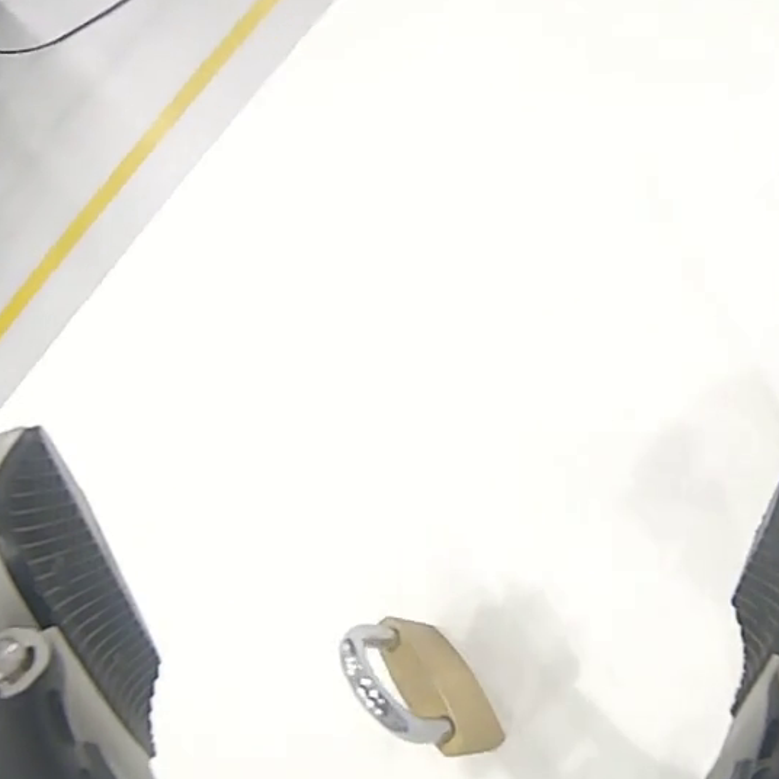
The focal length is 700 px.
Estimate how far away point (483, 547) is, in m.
0.24
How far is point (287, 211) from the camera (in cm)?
33.8
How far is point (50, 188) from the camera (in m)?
2.02
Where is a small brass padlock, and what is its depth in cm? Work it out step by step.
Position in the image: (449, 712)
Edges: (367, 625), (470, 753)
Size in pixels = √((470 − 367)² + (753 − 625)²) = 164 px
Physical size ≈ 4.9 cm
Depth = focal length × physical size ÷ size in pixels = 700 × 4.9 ÷ 164 = 20.9 cm
